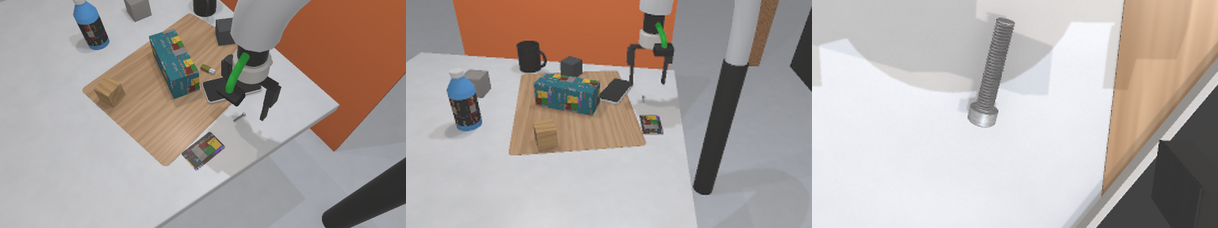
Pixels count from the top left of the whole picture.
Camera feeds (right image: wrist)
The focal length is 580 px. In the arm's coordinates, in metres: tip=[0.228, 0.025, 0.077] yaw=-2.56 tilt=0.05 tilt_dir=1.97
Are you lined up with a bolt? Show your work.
Bolt: pixel (992, 76)
Where the gripper would land: (968, 87)
Error right in the image ≈ 0.007 m
Error up in the image ≈ 0.006 m
Image right, in the arm's axes = (cos(yaw), sin(yaw)) = (cos(-2.56), sin(-2.56)) = (-0.836, -0.549)
Image up, in the arm's axes = (-sin(yaw), cos(yaw)) = (0.549, -0.836)
Move = error right × image right + error up × image up = 0.007 × (-0.836, -0.549) + 0.006 × (0.549, -0.836) = (-0.003, -0.009) m
Target = tip + move = (0.228, 0.025) + (-0.003, -0.009) = (0.225, 0.016) m
Length of the move = √((-0.003)² + (-0.009)²) = 0.009 m
Lined up (within 0.02 m)? 0.009 < 0.02, so yes
